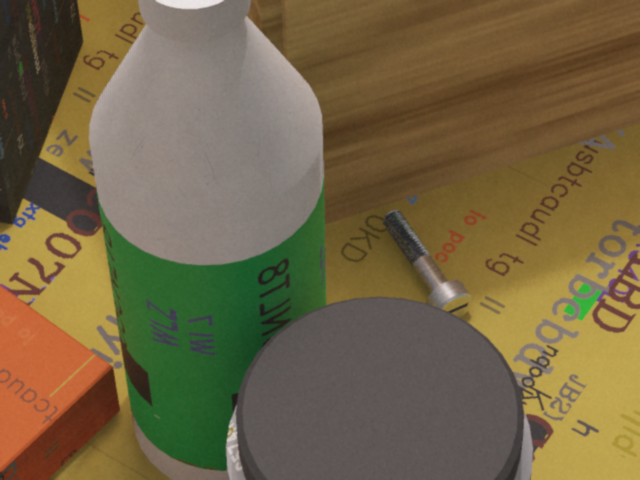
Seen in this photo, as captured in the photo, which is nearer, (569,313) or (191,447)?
(191,447)

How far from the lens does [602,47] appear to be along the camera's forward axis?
0.761m

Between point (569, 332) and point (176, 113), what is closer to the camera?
point (176, 113)

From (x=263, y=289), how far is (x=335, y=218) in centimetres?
15.7

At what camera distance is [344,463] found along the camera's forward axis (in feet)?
1.932

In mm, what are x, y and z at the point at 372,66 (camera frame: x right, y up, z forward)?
(18, 59, 720)

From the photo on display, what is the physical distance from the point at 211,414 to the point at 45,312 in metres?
0.110

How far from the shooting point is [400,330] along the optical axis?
616 mm

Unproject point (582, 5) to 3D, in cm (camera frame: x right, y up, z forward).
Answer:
(9.1, 8.1, 73.9)

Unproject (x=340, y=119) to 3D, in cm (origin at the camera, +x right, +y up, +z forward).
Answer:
(0.7, 4.2, 73.5)

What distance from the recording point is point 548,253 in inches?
30.28

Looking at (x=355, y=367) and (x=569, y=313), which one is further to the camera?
(x=569, y=313)

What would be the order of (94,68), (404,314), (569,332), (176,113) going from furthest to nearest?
(94,68) → (569,332) → (404,314) → (176,113)

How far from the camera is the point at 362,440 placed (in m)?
0.593

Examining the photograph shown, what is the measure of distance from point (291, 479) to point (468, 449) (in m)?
0.050

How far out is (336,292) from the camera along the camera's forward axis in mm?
760

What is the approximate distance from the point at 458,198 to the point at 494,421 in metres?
0.200

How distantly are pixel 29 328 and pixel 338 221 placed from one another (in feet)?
0.417

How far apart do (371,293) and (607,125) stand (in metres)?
0.116

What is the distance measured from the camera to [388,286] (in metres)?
0.761

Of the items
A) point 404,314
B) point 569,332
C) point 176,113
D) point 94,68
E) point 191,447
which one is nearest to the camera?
point 176,113

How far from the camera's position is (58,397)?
0.700m

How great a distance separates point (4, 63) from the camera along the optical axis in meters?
0.738
